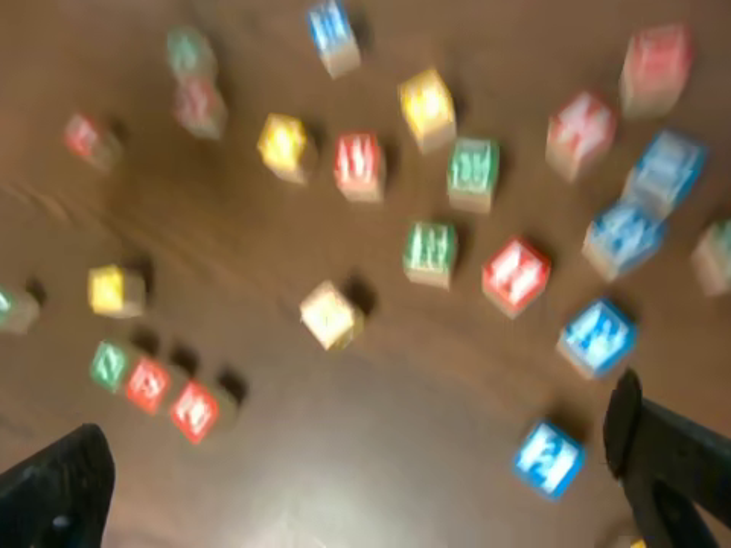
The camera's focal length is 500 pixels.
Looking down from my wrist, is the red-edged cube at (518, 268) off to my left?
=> no
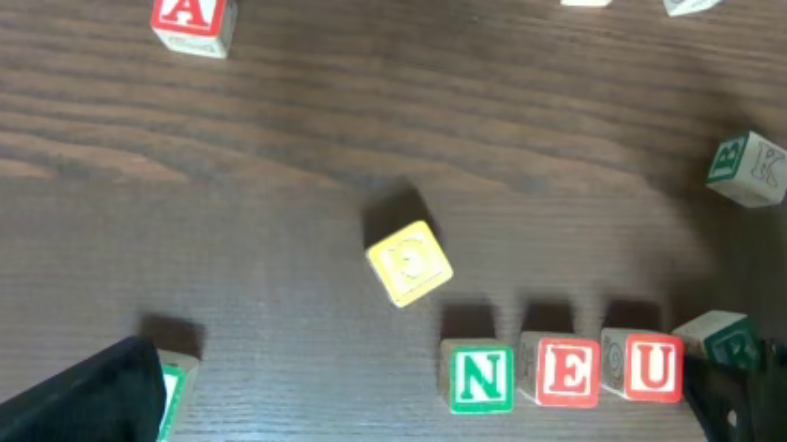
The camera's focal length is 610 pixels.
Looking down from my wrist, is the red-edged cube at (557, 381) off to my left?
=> no
